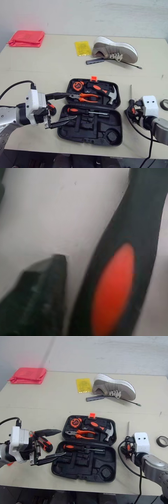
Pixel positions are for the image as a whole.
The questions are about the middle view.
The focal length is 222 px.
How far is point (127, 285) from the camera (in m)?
0.077
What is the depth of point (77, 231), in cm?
10.3
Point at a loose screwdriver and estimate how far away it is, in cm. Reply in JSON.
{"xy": [122, 280], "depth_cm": 7.7}
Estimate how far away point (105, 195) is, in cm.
10.8
